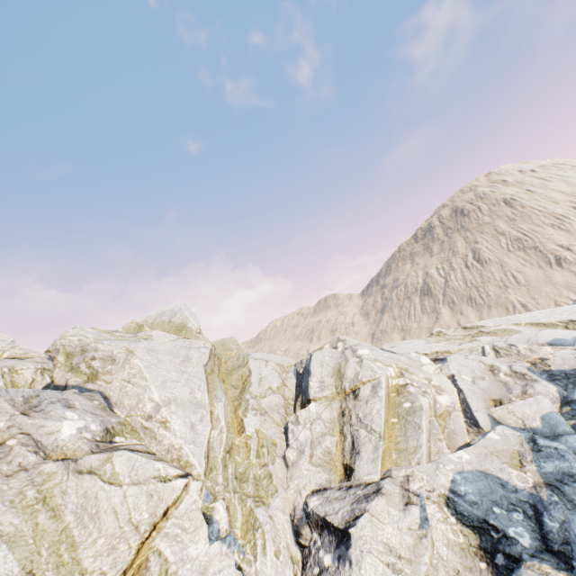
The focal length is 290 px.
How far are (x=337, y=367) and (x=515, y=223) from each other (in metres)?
77.2

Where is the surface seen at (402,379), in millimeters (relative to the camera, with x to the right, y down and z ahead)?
(5407, 4304, 13570)

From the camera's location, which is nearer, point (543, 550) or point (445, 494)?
point (543, 550)

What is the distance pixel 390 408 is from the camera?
1234 cm

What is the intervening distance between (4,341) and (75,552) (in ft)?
36.5

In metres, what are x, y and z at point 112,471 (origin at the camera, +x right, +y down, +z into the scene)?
(-5.20, 5.44, 8.55)

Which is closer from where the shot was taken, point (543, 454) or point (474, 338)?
point (543, 454)

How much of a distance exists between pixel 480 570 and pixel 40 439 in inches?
494

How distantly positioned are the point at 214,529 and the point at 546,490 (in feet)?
31.3

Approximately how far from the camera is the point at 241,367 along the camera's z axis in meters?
16.1

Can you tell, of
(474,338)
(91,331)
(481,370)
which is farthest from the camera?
(474,338)

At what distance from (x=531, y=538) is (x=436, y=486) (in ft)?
7.36

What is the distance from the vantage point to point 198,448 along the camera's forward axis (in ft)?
32.9

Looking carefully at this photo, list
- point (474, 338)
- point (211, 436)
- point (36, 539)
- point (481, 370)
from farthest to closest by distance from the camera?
point (474, 338) > point (481, 370) > point (211, 436) > point (36, 539)

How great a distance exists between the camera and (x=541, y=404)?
12211 millimetres

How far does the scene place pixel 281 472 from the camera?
1103 centimetres

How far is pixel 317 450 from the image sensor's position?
1152 centimetres

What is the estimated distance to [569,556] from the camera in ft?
22.2

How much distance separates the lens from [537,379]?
14.2m

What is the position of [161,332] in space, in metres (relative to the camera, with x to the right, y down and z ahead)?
(-6.46, 2.28, 14.71)

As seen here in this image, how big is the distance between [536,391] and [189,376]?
1628 cm

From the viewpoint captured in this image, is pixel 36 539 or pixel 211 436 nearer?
pixel 36 539

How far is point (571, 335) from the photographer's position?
1900cm
